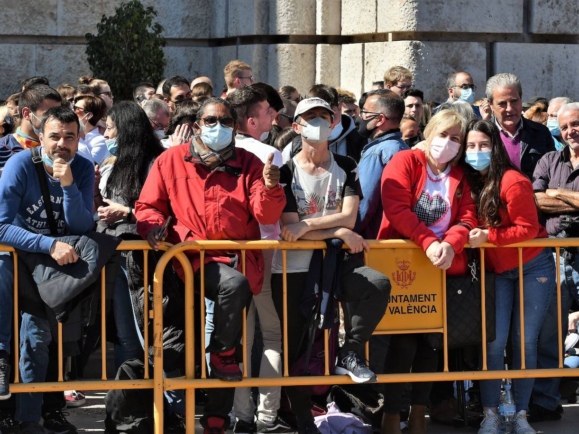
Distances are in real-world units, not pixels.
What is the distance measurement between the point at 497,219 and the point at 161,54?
10.3m

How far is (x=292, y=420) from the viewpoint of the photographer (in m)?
12.0

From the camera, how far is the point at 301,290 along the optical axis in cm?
1096

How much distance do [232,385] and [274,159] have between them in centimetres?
168

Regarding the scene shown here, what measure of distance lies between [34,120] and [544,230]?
3147 mm

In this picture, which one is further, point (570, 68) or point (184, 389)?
point (570, 68)

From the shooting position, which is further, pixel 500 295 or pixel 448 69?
pixel 448 69

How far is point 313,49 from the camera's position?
21515 millimetres

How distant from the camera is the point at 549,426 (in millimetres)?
12269

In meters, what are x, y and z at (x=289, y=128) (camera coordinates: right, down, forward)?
(0.00, -0.63, 13.70)

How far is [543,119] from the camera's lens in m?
16.8

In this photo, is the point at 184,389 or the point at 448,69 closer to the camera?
the point at 184,389

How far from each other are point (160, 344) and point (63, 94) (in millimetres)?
6716

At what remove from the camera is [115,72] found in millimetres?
20505

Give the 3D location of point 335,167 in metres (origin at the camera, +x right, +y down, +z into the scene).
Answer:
(0.26, -0.28, 11.12)

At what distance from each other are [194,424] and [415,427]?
4.32 ft

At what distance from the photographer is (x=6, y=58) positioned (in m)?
21.5

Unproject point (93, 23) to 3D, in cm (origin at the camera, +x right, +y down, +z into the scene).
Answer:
(-221, -218, 2187)

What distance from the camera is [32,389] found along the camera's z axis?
10.5 m

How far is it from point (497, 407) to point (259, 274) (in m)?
1.80

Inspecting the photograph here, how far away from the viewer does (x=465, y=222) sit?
36.6ft
